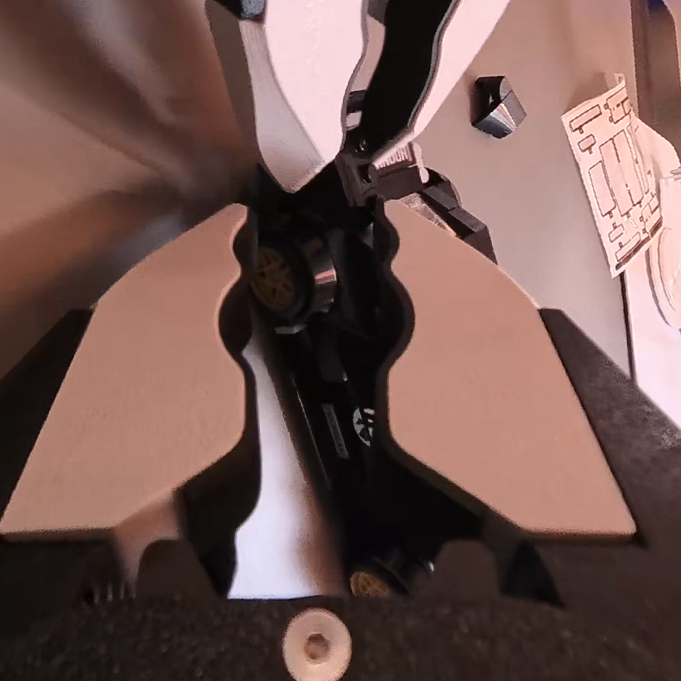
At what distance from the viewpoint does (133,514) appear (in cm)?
6.7

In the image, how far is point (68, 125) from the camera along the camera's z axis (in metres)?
0.123

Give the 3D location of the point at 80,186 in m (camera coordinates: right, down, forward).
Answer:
(-0.060, -0.036, 0.125)

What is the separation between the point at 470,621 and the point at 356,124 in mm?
119

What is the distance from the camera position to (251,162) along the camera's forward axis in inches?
6.31

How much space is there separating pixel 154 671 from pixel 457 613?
0.088 feet

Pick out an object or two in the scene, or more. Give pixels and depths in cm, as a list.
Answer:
- car (329, 398): 16.2 cm
- gold-spoked wheel (276, 277): 14.6 cm

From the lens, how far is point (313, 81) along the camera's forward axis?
9.9 cm

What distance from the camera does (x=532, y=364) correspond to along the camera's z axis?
0.086 m

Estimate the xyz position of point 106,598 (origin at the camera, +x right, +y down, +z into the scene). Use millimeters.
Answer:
(-26, 27, 67)

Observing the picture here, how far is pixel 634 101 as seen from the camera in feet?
1.411

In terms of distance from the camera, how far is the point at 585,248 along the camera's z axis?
339 mm

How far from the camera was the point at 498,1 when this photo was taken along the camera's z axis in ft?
0.374
